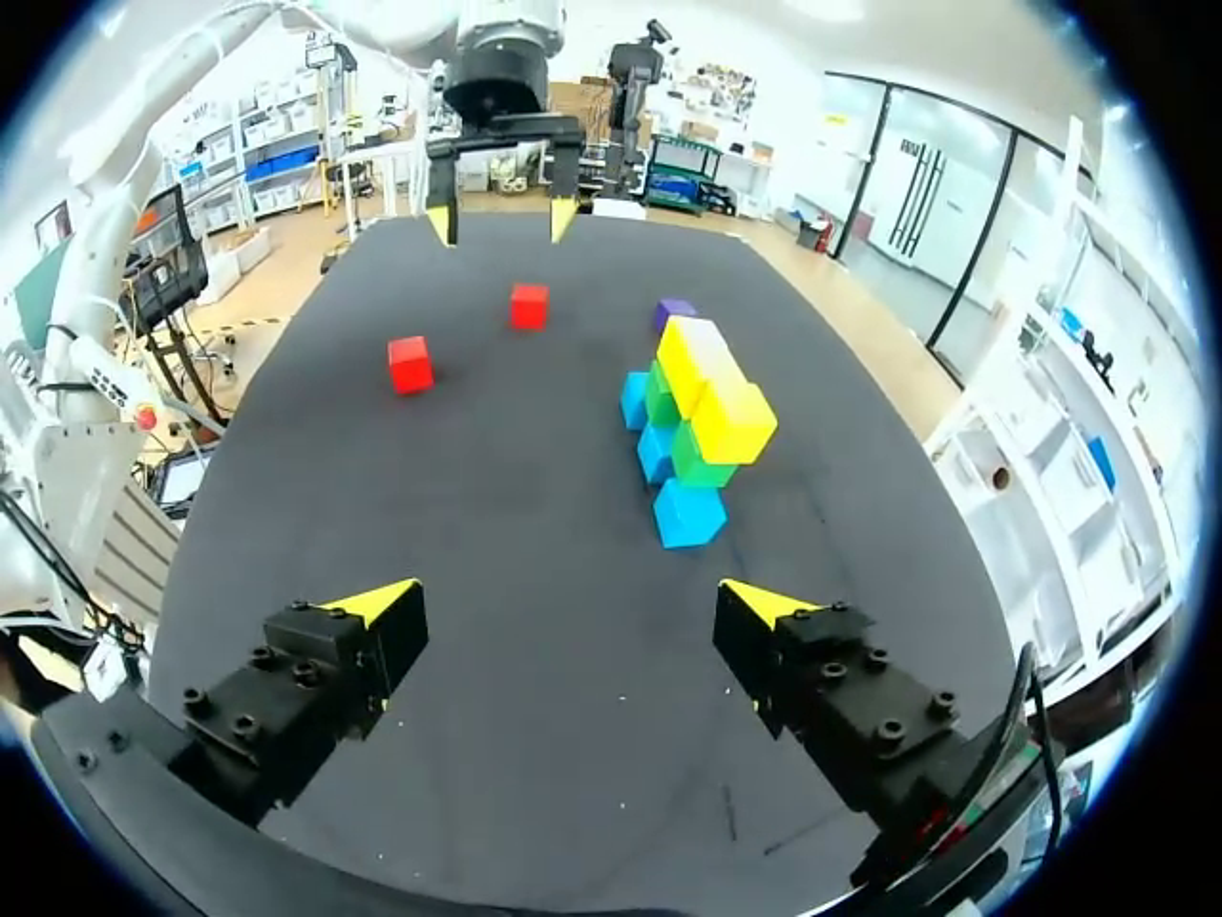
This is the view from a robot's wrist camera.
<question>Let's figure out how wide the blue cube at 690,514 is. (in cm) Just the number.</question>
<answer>4.0</answer>
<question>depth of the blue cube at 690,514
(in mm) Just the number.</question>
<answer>213</answer>
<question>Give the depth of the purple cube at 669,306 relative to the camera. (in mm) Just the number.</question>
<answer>363</answer>
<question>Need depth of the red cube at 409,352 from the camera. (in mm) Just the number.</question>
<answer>273</answer>
